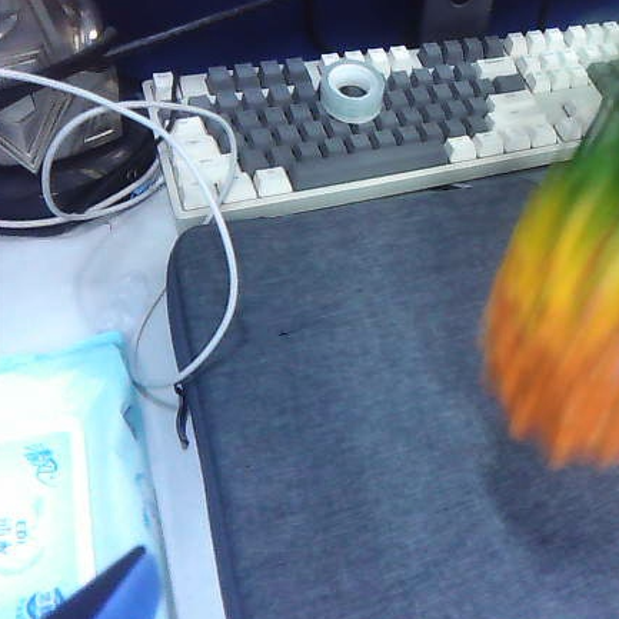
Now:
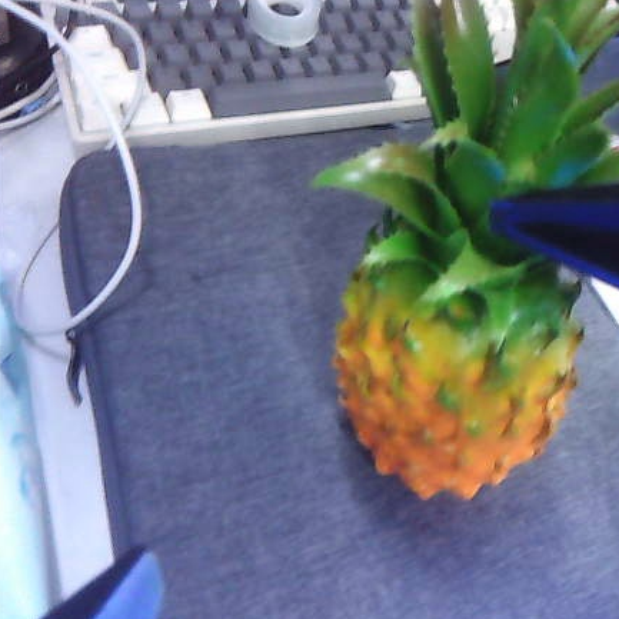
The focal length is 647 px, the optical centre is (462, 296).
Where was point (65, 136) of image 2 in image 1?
[168, 214]
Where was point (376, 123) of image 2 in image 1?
[436, 185]
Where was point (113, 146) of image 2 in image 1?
[211, 220]
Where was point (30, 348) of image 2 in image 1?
[145, 399]
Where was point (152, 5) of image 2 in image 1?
[239, 95]
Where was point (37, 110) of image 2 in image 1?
[145, 192]
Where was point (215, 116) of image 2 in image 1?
[295, 189]
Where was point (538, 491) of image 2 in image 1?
[597, 523]
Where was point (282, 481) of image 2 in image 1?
[362, 513]
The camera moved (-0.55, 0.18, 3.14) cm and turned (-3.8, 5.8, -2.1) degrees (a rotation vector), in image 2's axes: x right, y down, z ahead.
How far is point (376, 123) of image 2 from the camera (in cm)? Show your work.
Match in image 1: (436, 185)
Lens distortion: small
Corrected for the turn = (436, 185) rotated by (3.8, -5.8, 2.1) degrees = (374, 137)
Shift in y = 137 - 123 = 14 px
Pixels from centre = 137 - 296 = -159 px
Depth = (focal length * move down - pixels from centre * move ahead) / shift = (647 * 0.18 - (-159) * 3.14) / 14 = (116.46 - (-499.26)) / 14 = 615.72 / 14 = 44.0 cm
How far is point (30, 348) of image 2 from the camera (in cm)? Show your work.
Match in image 1: (145, 399)
Lens distortion: small
Corrected for the turn = (145, 399) rotated by (3.8, -5.8, 2.1) degrees = (59, 347)
Shift in x = 59 - 30 = 29 px
Pixels from centre = 59 - 462 = -403 px
Depth = (focal length * move right - pixels from centre * move ahead) / shift = (647 * (-0.55) - (-403) * 3.14) / 29 = (-355.85 - (-1265.42)) / 29 = 909.57 / 29 = 31.4 cm
